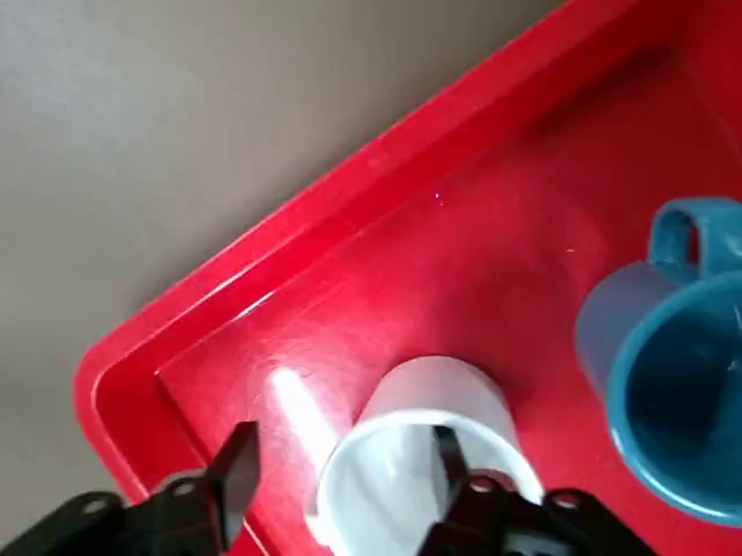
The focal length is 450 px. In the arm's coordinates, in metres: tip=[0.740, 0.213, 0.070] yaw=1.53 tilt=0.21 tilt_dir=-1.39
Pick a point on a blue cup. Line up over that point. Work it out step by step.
Blue cup: pixel (681, 344)
Where the gripper would land: (348, 437)
Gap right in the picture ~ 0.125 m
Gap up in the picture ~ 0.023 m
Picture right, in the arm's axes = (cos(yaw), sin(yaw)) = (cos(1.53), sin(1.53)) = (0.041, 0.999)
Picture up, in the arm's axes = (-sin(yaw), cos(yaw)) = (-0.999, 0.041)
Move = gap right * picture right + gap up * picture up = 0.125 * (0.041, 0.999) + 0.023 * (-0.999, 0.041) = (-0.018, 0.126) m
New position = tip + move = (0.740, 0.213) + (-0.018, 0.126) = (0.722, 0.339) m
Length of the move = sqrt((-0.018)**2 + 0.126**2) = 0.127 m
Lined up before moving (within 0.02 m)? 0.127 >= 0.02, so no
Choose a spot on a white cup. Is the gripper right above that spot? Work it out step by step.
White cup: pixel (372, 504)
Where the gripper would land: (348, 437)
Gap right in the picture ~ 0.003 m
Gap up in the picture ~ -0.046 m
Picture right, in the arm's axes = (cos(yaw), sin(yaw)) = (cos(1.53), sin(1.53)) = (0.041, 0.999)
Picture up, in the arm's axes = (-sin(yaw), cos(yaw)) = (-0.999, 0.041)
Move = gap right * picture right + gap up * picture up = 0.003 * (0.041, 0.999) + (-0.046) * (-0.999, 0.041) = (0.046, 0.001) m
New position = tip + move = (0.740, 0.213) + (0.046, 0.001) = (0.786, 0.214) m
Length of the move = sqrt(0.046**2 + 0.001**2) = 0.046 m
Lined up (within 0.02 m)? 0.046 >= 0.02, so no
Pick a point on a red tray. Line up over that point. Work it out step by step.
Red tray: pixel (459, 240)
Where the gripper would land: (348, 437)
Gap right in the picture ~ 0.035 m
Gap up in the picture ~ 0.064 m
Picture right, in the arm's axes = (cos(yaw), sin(yaw)) = (cos(1.53), sin(1.53)) = (0.041, 0.999)
Picture up, in the arm's axes = (-sin(yaw), cos(yaw)) = (-0.999, 0.041)
Move = gap right * picture right + gap up * picture up = 0.035 * (0.041, 0.999) + 0.064 * (-0.999, 0.041) = (-0.063, 0.038) m
New position = tip + move = (0.740, 0.213) + (-0.063, 0.038) = (0.677, 0.251) m
Length of the move = sqrt((-0.063)**2 + 0.038**2) = 0.074 m
Lined up before moving (within 0.02 m)? 0.074 >= 0.02, so no
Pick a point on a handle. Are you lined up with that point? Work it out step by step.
Handle: pixel (714, 217)
Where the gripper would land: (348, 437)
Gap right in the picture ~ 0.109 m
Gap up in the picture ~ 0.076 m
Picture right, in the arm's axes = (cos(yaw), sin(yaw)) = (cos(1.53), sin(1.53)) = (0.041, 0.999)
Picture up, in the arm's axes = (-sin(yaw), cos(yaw)) = (-0.999, 0.041)
Move = gap right * picture right + gap up * picture up = 0.109 * (0.041, 0.999) + 0.076 * (-0.999, 0.041) = (-0.071, 0.112) m
New position = tip + move = (0.740, 0.213) + (-0.071, 0.112) = (0.669, 0.325) m
Length of the move = sqrt((-0.071)**2 + 0.112**2) = 0.133 m
Lined up (within 0.02 m)? 0.133 >= 0.02, so no
